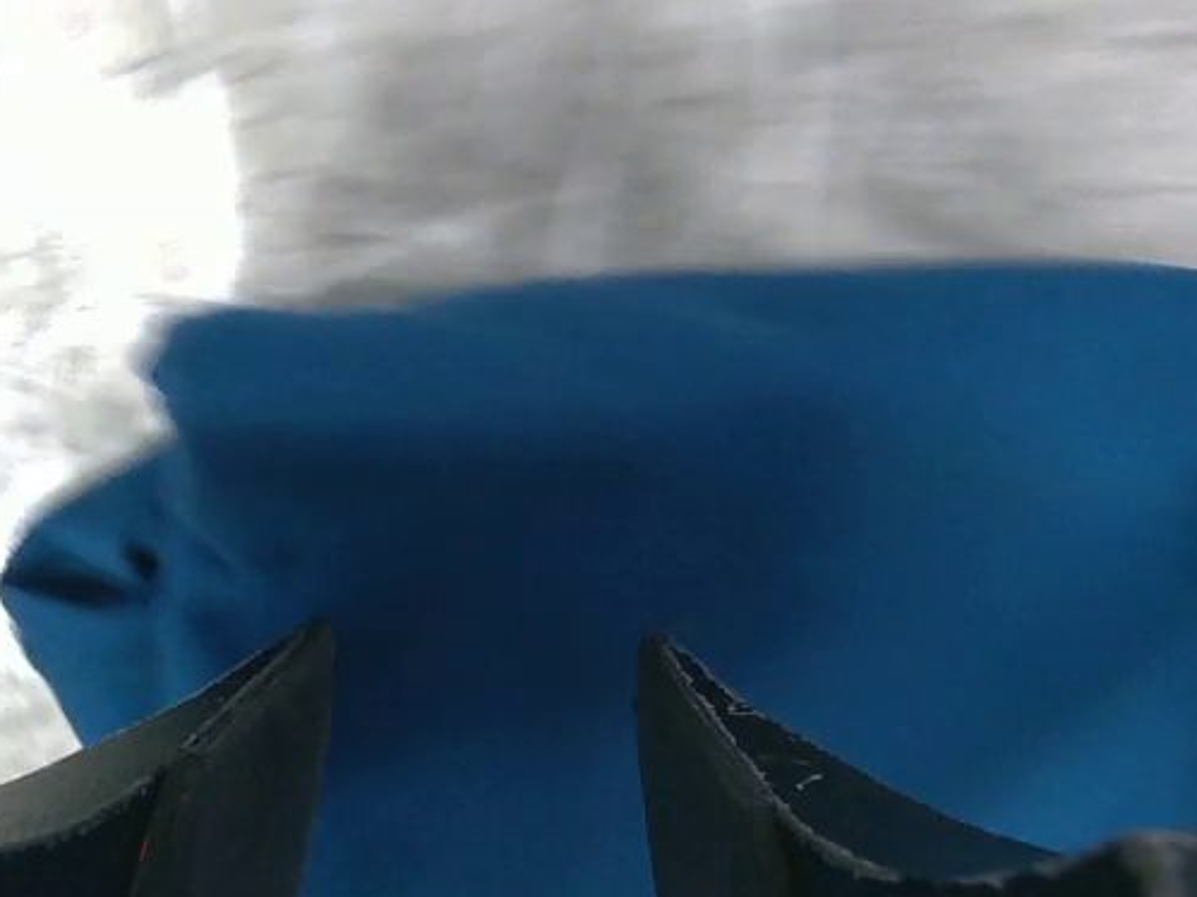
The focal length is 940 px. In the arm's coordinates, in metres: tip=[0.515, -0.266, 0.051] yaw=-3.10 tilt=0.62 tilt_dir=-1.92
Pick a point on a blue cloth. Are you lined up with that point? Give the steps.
Blue cloth: at (946, 509)
Spot straight below the gripper: (461, 613)
Error right in the image ≈ 0.090 m
Error up in the image ≈ 0.015 m
Image right, in the arm's axes = (cos(yaw), sin(yaw)) = (cos(-3.10), sin(-3.10)) = (-0.999, -0.042)
Image up, in the arm's axes = (-sin(yaw), cos(yaw)) = (0.042, -0.999)
Move = error right × image right + error up × image up = 0.090 × (-0.999, -0.042) + 0.015 × (0.042, -0.999) = (-0.089, -0.019) m
New position = tip + move = (0.515, -0.266) + (-0.089, -0.019) = (0.426, -0.285) m
Distance to move = √((-0.089)² + (-0.019)²) = 0.091 m
Lined up (within 0.02 m)? 0.091 ≥ 0.02, so no
